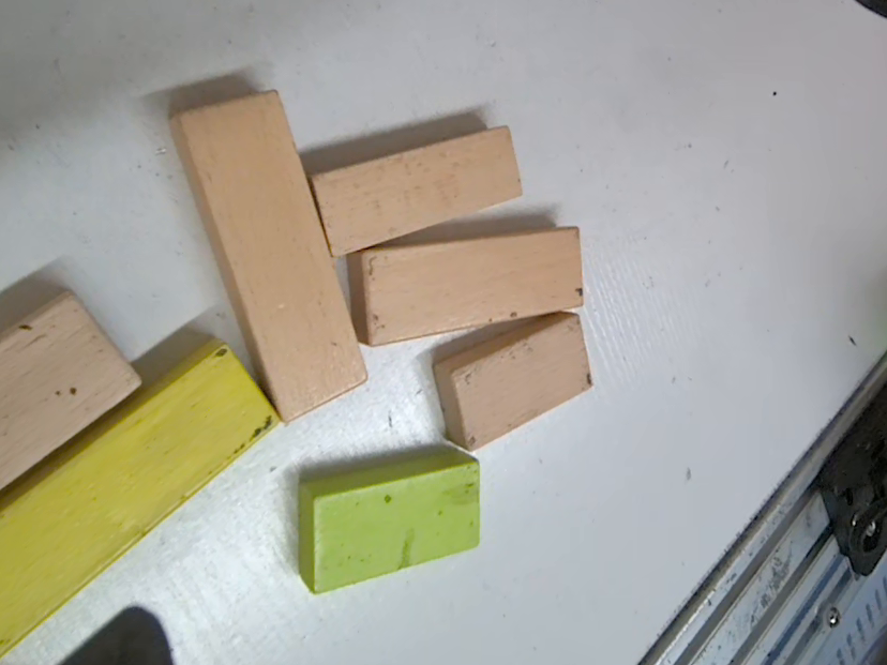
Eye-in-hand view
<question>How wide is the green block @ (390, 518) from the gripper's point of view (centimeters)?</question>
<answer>About 3.3cm.</answer>
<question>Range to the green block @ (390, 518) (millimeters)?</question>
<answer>About 233mm.</answer>
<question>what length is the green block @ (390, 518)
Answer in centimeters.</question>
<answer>About 6.0cm.</answer>
